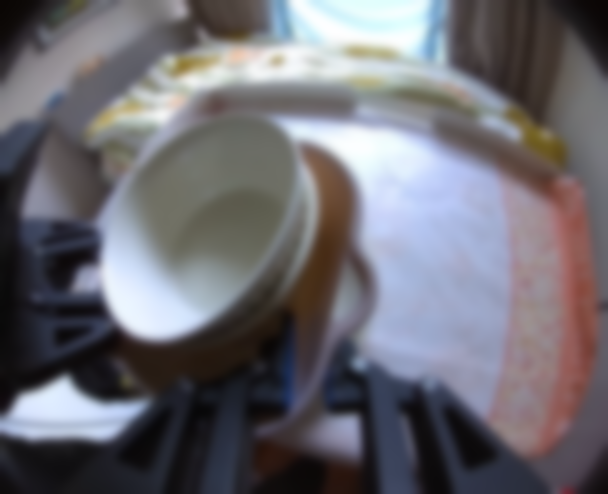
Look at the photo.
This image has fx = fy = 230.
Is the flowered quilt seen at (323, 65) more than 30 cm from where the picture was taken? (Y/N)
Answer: Y.
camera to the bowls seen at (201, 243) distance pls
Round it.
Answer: Around 14 cm.
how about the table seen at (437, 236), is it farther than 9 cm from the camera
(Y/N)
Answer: Y.
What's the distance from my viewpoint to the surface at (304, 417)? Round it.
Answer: Around 15 cm.
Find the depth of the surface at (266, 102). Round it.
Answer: Around 30 cm.
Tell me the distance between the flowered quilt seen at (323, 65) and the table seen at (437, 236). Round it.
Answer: Around 91 cm.
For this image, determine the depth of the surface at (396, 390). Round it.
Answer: Around 7 cm.
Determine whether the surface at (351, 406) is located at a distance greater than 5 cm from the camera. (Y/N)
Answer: Y.
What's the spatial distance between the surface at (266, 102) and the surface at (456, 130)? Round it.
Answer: Around 29 cm.
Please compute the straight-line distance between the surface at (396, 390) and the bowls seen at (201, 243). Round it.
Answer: Around 13 cm.
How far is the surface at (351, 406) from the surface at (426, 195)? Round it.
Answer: Around 22 cm.
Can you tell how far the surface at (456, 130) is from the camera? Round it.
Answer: Around 23 cm.
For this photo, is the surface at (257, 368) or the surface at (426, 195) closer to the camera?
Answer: The surface at (257, 368).
